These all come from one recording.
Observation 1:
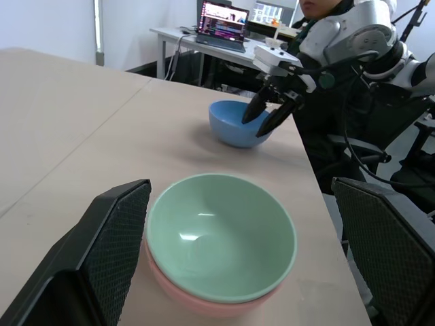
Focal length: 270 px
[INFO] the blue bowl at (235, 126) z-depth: 465 millimeters
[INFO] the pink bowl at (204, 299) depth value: 181 millimeters
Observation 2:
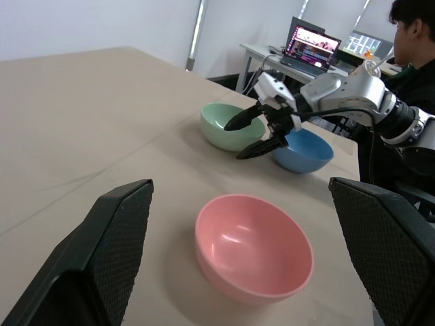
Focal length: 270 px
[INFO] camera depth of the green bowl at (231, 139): 477 millimeters
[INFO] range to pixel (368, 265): 77 millimeters
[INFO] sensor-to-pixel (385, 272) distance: 69 millimeters
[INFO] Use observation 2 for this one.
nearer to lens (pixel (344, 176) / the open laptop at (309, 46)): pixel (344, 176)
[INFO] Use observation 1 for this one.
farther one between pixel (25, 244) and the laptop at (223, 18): the laptop at (223, 18)
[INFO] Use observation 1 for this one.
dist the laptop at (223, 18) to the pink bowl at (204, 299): 1527 millimeters
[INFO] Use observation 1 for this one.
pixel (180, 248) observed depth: 269 millimeters
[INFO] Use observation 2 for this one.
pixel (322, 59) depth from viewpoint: 1443 millimeters
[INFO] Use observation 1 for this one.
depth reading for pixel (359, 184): 91 millimeters
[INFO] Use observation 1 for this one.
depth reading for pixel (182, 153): 450 millimeters
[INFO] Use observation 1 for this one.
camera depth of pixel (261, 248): 267 millimeters
